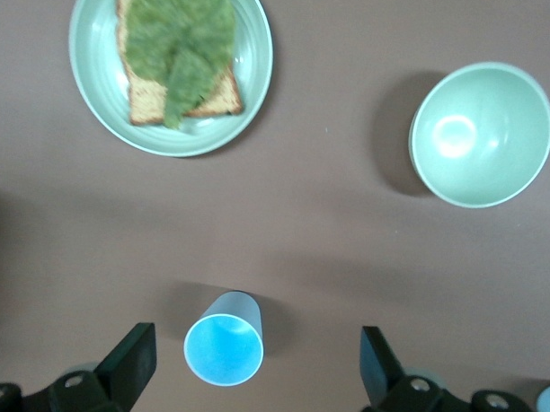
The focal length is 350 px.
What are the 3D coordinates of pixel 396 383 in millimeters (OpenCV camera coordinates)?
(38, 56, 107)

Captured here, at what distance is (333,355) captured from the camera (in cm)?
42.7

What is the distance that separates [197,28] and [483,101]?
0.30 meters

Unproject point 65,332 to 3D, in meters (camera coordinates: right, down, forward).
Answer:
(-0.257, 0.155, 0.424)

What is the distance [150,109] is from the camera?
1.172 feet

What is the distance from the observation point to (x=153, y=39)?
34.2cm

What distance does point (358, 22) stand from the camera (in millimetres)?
366

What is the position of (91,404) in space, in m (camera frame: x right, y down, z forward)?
(-0.048, 0.052, 0.090)

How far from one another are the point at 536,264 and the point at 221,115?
406 mm

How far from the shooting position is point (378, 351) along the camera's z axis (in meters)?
0.12

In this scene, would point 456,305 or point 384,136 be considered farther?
point 456,305

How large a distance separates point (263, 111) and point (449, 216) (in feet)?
0.80

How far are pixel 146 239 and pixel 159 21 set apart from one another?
22.9cm

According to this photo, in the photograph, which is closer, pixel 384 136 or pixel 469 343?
pixel 384 136

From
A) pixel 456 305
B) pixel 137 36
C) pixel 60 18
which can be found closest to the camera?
pixel 137 36

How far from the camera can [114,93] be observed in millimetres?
367

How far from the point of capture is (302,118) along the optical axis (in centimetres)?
38.1

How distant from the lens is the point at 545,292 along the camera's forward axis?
16.21 inches

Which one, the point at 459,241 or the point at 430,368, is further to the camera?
the point at 430,368

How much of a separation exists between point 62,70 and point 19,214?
17.0 centimetres

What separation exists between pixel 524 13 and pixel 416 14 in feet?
0.37

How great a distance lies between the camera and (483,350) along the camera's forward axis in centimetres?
42.5

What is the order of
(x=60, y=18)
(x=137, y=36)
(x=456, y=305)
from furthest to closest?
(x=456, y=305) → (x=60, y=18) → (x=137, y=36)
